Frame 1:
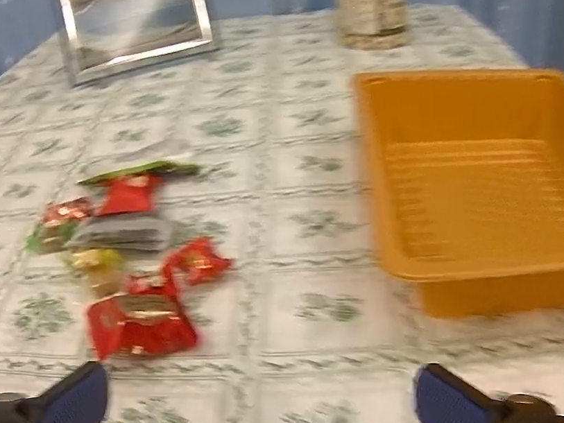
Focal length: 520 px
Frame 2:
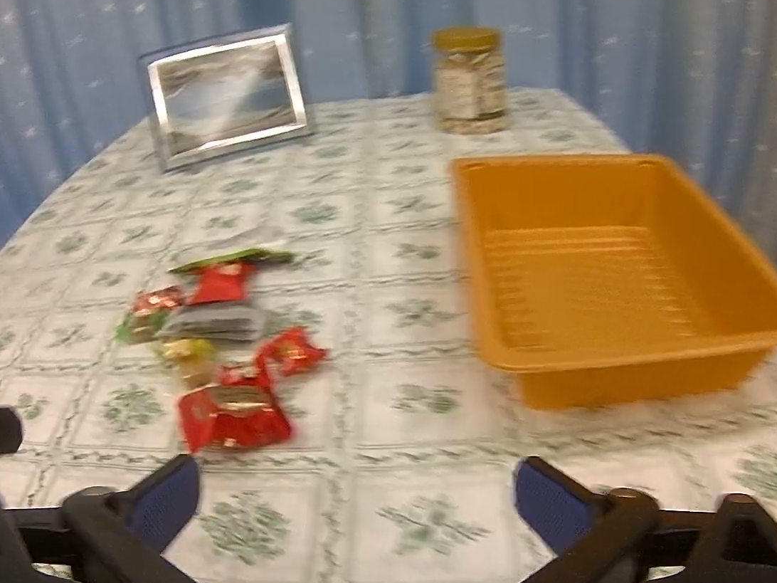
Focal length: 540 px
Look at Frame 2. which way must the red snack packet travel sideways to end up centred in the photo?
Right.
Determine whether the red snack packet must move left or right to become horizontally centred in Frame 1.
Right.
